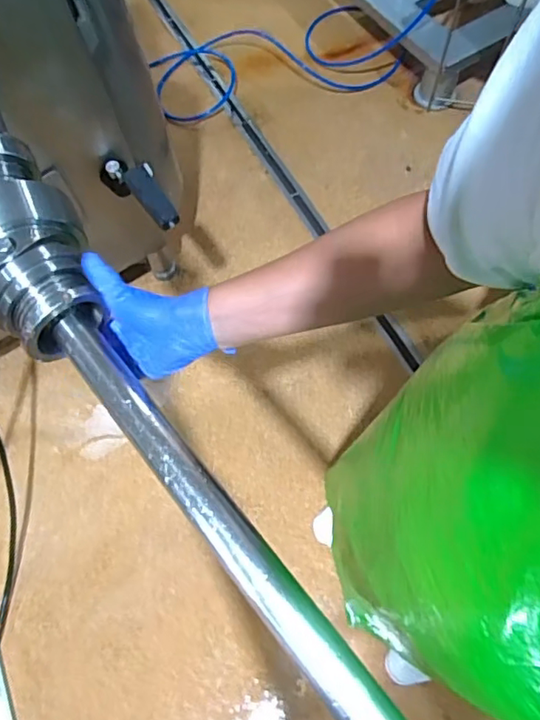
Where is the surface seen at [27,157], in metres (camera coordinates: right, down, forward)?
(-0.268, -0.224, 0.587)

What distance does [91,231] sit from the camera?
4.522 feet

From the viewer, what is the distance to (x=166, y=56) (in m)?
1.908

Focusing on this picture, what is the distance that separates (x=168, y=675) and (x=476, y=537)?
4.084 feet

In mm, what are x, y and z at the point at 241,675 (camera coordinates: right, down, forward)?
(-67, 691, 1365)

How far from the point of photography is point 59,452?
1479 mm

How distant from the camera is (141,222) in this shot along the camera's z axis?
1429 mm

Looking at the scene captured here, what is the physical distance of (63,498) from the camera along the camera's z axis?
57.41 inches

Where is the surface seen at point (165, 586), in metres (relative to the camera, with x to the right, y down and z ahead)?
(-0.251, 0.529, 1.421)

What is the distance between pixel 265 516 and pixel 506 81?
4.386 ft

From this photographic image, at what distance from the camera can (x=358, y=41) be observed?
1911mm

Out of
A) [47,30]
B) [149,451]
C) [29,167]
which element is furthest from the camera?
[47,30]

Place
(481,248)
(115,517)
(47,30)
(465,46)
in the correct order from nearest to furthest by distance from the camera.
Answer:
(481,248), (47,30), (115,517), (465,46)

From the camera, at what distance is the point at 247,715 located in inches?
53.20

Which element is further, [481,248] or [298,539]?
[298,539]

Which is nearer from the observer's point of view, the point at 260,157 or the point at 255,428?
the point at 255,428

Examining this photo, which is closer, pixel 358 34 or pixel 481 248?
pixel 481 248

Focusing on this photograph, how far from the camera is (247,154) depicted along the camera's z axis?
1.837m

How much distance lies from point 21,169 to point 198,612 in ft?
3.760

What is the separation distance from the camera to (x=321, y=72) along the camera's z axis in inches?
75.21

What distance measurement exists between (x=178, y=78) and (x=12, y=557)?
5.549ft

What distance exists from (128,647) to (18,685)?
0.793 ft

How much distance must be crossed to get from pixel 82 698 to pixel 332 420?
83.9 cm
